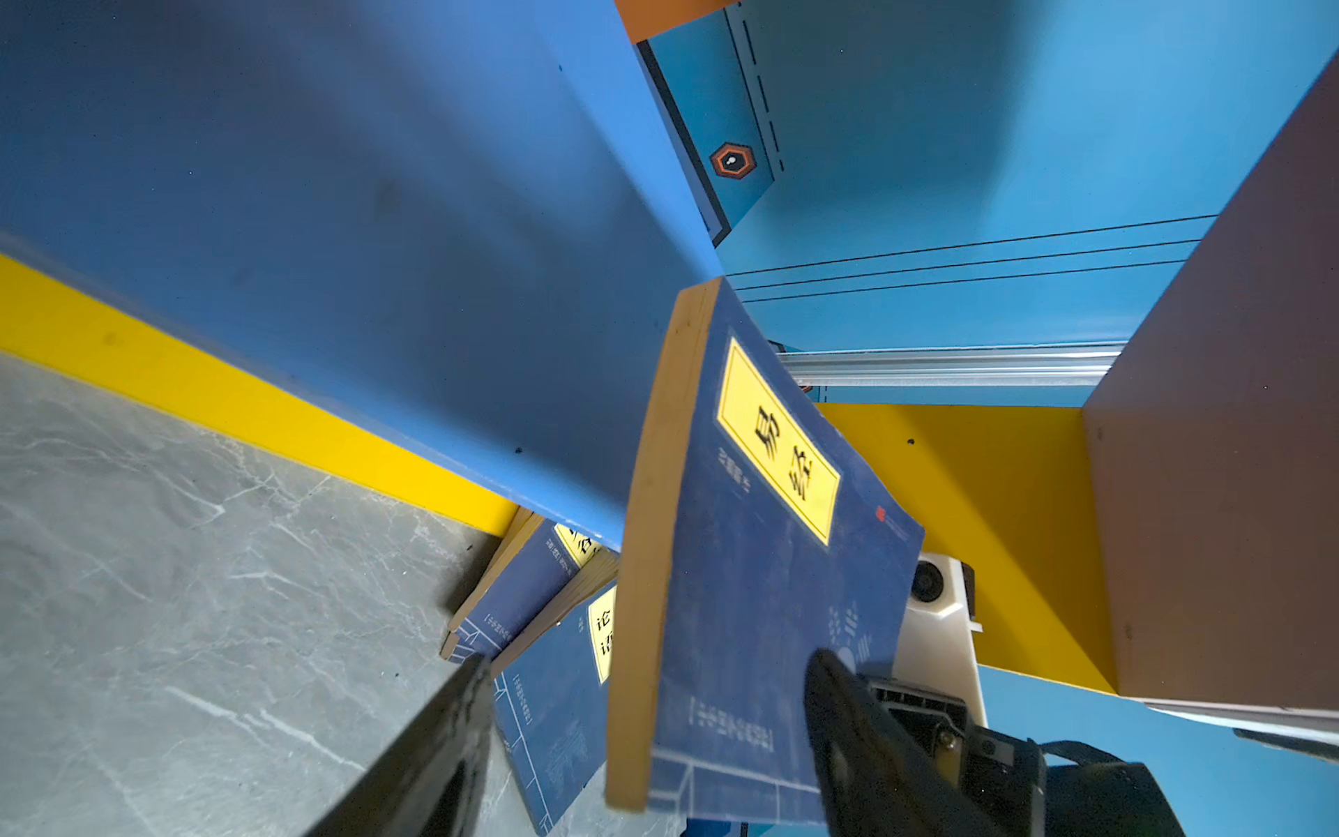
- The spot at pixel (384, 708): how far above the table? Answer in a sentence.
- Its height is 0.0 centimeters.
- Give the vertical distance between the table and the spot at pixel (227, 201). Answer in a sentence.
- Its height is 14.2 centimeters.
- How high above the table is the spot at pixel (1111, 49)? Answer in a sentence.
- Its height is 39.3 centimeters.
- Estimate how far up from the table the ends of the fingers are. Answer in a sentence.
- The drop is 21.5 centimeters.
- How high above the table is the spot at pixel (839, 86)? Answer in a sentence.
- Its height is 21.6 centimeters.
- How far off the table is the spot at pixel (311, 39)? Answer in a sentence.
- Its height is 14.3 centimeters.
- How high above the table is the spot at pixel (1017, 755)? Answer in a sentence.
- It's 31.2 centimeters up.
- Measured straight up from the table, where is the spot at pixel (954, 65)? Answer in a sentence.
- Its height is 29.7 centimeters.
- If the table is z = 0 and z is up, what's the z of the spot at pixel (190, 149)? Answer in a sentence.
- Its height is 14.2 centimeters.
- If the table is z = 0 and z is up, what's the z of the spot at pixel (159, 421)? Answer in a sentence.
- It's 0.0 centimeters up.
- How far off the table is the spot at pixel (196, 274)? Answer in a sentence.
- It's 14.1 centimeters up.
